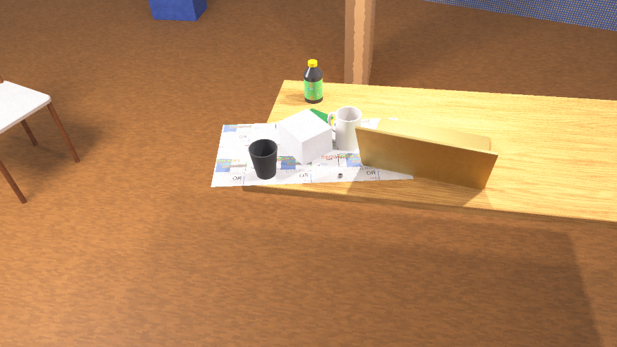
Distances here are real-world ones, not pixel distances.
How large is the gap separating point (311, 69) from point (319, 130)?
28.1 centimetres

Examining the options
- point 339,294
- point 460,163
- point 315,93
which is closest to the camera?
point 460,163

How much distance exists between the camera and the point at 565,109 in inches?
58.87

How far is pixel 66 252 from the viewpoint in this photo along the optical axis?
2.327 meters

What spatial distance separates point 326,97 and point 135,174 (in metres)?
1.588

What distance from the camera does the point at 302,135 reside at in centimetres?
130.7

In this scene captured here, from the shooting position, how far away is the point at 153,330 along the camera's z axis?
199.3 centimetres

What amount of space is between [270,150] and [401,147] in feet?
1.206

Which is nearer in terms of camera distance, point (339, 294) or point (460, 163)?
point (460, 163)

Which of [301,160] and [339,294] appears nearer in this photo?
[301,160]

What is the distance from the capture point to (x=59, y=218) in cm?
249.9

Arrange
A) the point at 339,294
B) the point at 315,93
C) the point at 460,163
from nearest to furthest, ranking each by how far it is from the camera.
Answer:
the point at 460,163
the point at 315,93
the point at 339,294

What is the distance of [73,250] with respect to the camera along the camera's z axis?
233.2 centimetres

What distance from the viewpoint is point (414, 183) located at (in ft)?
4.178

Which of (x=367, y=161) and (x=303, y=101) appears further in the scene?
(x=303, y=101)

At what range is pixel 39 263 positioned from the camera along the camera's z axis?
2.283 metres

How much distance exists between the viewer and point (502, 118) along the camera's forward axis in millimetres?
1471

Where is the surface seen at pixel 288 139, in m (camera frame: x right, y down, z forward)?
(-0.057, -0.098, 1.346)

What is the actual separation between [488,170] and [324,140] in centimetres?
45.1

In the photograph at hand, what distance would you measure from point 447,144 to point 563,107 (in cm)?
66.6

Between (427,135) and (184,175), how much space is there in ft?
5.578

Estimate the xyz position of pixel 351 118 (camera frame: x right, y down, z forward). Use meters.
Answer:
(0.128, -0.165, 1.390)

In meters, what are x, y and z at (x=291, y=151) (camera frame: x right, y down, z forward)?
(-0.049, -0.064, 1.368)
